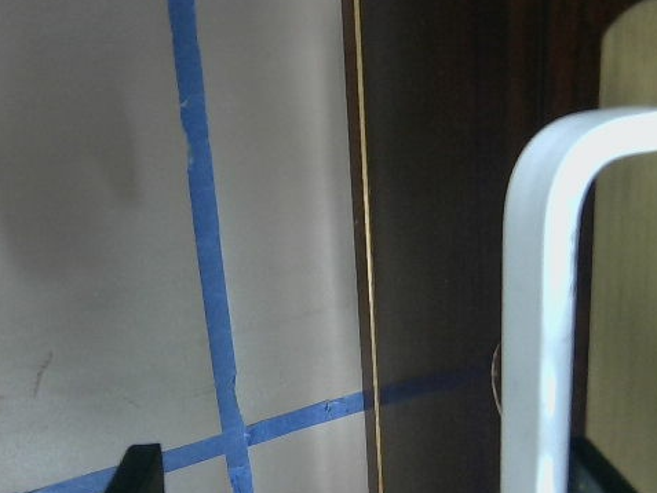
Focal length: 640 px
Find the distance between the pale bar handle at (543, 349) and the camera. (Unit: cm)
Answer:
12.4 cm.
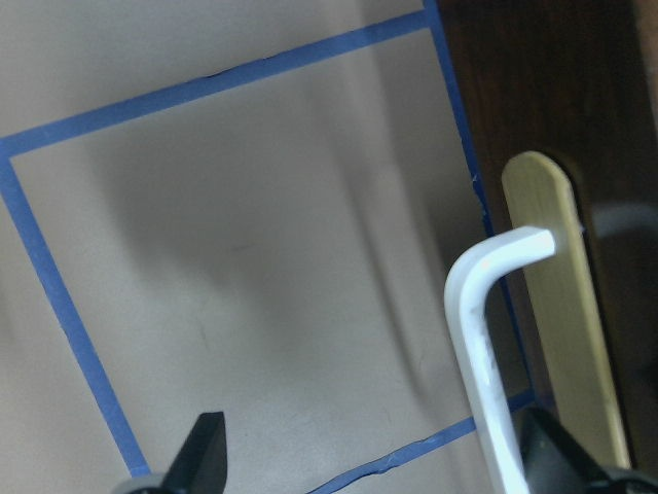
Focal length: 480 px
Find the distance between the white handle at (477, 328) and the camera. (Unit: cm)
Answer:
16.8 cm.
